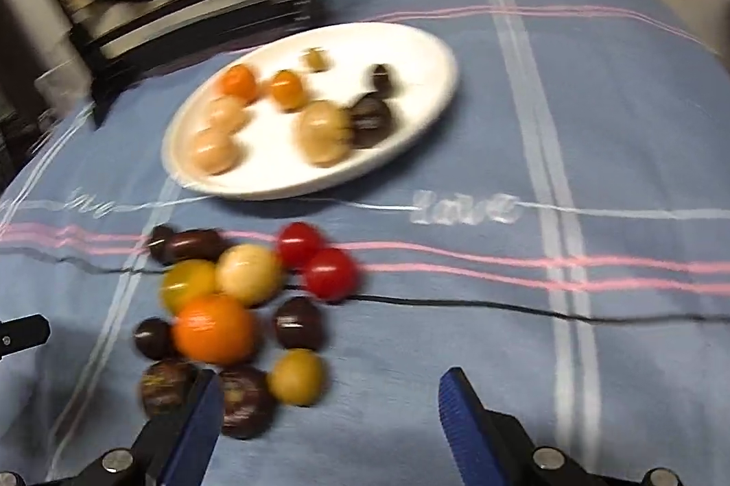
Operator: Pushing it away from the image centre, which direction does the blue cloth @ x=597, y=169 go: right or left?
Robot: Right.
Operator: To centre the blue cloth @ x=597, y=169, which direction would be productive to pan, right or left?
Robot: Right.
